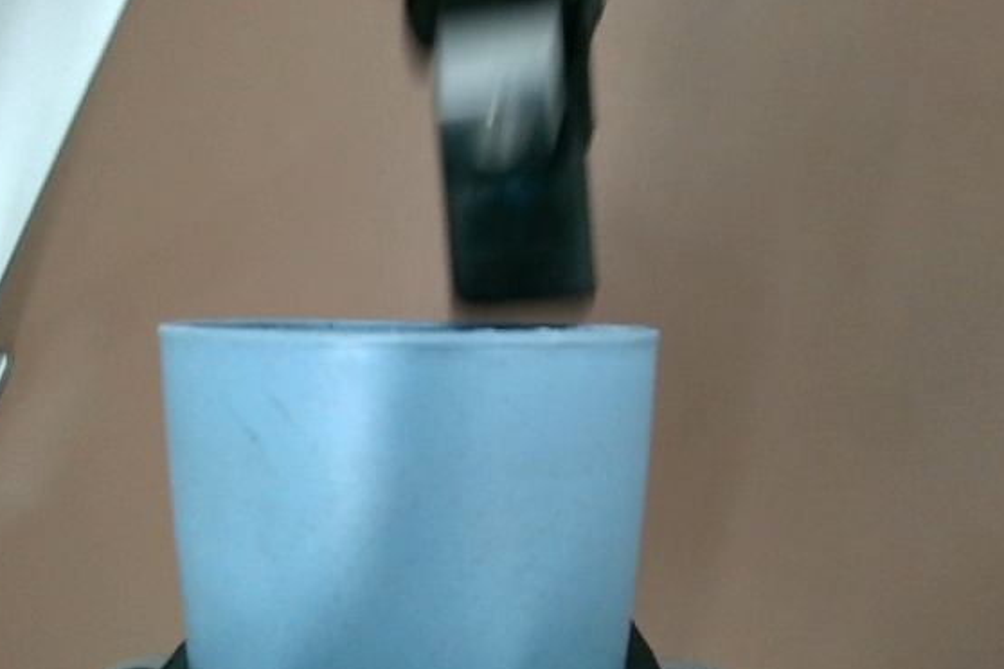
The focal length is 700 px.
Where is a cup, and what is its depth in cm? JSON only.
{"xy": [409, 499], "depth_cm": 10.9}
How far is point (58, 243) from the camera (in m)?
0.593
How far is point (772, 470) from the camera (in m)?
0.521
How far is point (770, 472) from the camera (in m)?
0.520
